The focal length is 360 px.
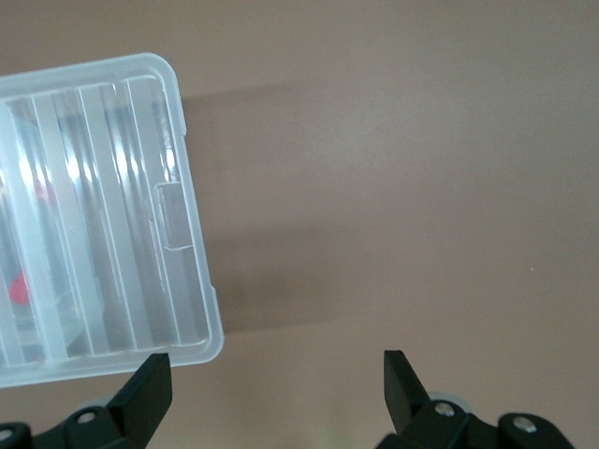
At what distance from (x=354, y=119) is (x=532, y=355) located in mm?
532

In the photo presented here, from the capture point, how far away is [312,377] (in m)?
0.67

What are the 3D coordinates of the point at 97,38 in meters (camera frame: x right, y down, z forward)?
(-0.341, -0.313, 0.599)

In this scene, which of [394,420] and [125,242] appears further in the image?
[125,242]

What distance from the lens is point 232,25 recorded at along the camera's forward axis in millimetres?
590

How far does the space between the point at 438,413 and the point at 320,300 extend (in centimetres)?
55.2

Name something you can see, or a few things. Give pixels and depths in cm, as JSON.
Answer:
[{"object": "worktop", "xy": [420, 168], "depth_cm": 61.3}]

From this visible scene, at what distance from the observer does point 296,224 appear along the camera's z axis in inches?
24.85

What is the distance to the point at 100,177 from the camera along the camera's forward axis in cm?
58.3

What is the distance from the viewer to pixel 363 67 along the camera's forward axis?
59.3 centimetres

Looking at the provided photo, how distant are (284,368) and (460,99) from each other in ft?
1.84

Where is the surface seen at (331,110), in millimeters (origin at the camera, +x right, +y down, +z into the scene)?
(50, -192, 604)

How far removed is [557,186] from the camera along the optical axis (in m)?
0.61

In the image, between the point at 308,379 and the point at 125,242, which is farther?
the point at 308,379

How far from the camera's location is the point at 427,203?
620 mm

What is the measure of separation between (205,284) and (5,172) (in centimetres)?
38.1

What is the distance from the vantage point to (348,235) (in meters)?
0.63
